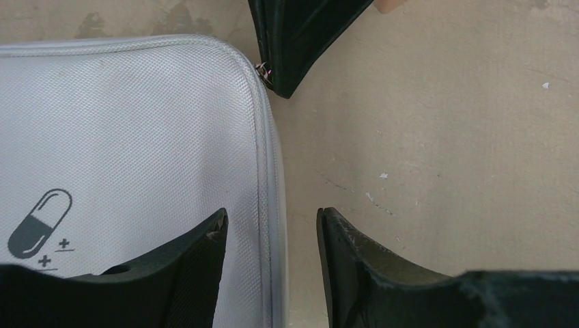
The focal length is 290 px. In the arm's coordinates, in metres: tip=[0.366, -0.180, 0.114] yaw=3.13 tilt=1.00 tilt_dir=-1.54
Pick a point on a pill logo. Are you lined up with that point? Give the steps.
Pill logo: at (31, 235)
Going straight down, the gripper lands at: (280, 216)
Gap right in the image ≈ -0.140 m
Gap up in the image ≈ -0.011 m
Image right, in the arm's axes = (cos(yaw), sin(yaw)) = (cos(3.13), sin(3.13)) = (-1.000, 0.012)
Image up, in the arm's axes = (-sin(yaw), cos(yaw)) = (-0.012, -1.000)
Move = gap right × image right + gap up × image up = -0.140 × (-1.000, 0.012) + (-0.011) × (-0.012, -1.000) = (0.140, 0.009) m
Target = tip + move = (0.366, -0.180) + (0.140, 0.009) = (0.506, -0.171) m
Distance to move = √(0.140² + 0.009²) = 0.140 m
Lined up (within 0.02 m)? 0.140 ≥ 0.02, so no
